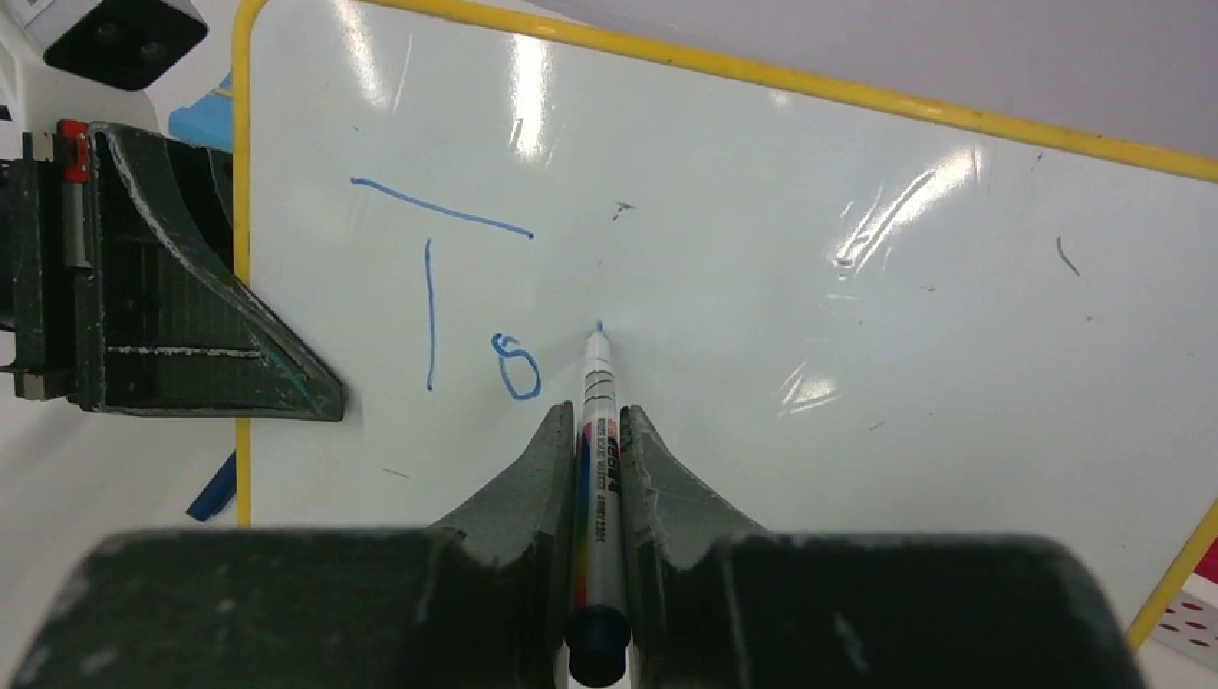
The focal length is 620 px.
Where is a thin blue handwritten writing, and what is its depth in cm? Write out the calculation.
Pixel: (500, 343)
Edge pixels: (508, 335), (528, 400)
Size in the image = √((528 - 508)² + (400 - 335)²) = 68 px
Real size ≈ 2.5 cm
Distance from the camera = focal length · real size / size in the image = 620 · 2.5 / 68 = 22.8 cm
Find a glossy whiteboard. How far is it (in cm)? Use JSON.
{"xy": [902, 297], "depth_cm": 19.1}
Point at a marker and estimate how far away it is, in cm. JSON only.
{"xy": [598, 625], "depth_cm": 8.5}
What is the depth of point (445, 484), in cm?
24.3
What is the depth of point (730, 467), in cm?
22.2
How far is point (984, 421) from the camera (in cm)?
20.1
